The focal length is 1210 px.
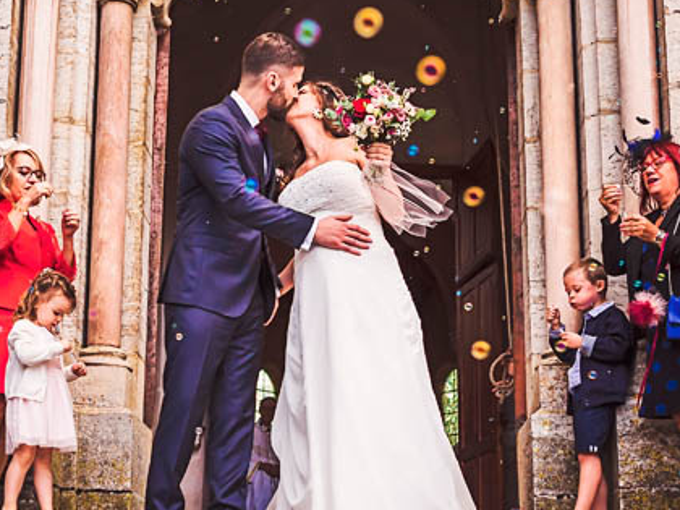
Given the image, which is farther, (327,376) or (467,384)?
(467,384)

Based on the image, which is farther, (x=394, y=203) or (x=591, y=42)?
(x=591, y=42)

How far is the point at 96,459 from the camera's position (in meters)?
6.36

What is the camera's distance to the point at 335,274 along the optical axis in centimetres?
436

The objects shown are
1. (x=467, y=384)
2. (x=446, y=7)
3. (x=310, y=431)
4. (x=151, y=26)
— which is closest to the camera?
(x=310, y=431)

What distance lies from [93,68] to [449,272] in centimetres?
912

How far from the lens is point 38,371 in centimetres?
536

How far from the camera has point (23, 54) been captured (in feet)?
23.4

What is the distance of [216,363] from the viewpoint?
14.0 feet

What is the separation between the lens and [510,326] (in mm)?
7749

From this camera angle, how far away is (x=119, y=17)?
7406 millimetres

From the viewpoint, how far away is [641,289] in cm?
576

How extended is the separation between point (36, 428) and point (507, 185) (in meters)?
4.09

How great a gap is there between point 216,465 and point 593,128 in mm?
3645

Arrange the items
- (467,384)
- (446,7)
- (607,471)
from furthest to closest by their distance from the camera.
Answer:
(446,7) → (467,384) → (607,471)

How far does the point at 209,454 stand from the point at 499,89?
19.0 ft

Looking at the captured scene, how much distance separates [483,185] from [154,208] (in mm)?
3285

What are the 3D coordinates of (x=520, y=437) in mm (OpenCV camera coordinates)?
(1000, 1027, 6833)

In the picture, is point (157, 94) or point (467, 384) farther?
point (467, 384)

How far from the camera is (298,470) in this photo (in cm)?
427

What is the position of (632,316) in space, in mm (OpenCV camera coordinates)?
(1358, 295, 5821)

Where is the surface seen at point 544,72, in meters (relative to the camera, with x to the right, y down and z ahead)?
(1.19, -1.06, 7.34)

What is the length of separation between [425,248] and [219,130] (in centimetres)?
1163
